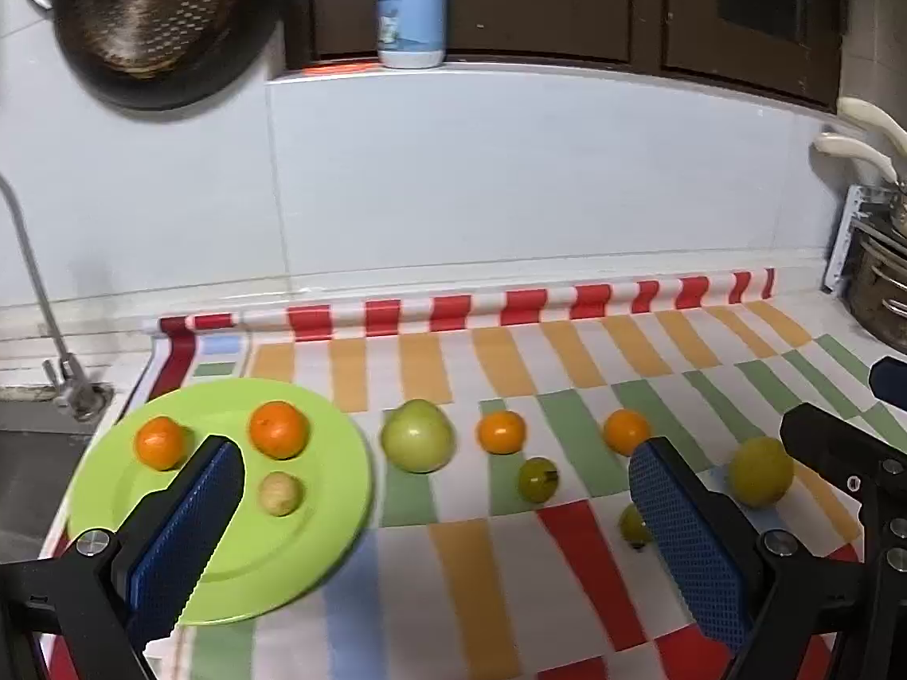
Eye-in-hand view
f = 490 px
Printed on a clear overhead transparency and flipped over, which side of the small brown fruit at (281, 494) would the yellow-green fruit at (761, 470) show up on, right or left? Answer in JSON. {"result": "left"}
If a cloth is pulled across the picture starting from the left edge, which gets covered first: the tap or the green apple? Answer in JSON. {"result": "the tap"}
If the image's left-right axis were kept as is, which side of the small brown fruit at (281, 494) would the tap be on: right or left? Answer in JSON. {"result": "left"}
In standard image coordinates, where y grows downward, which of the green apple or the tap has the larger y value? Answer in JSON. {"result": "the green apple"}
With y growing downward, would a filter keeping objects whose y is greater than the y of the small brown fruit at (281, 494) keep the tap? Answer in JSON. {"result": "no"}
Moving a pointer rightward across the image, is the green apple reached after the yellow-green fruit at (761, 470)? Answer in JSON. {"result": "no"}
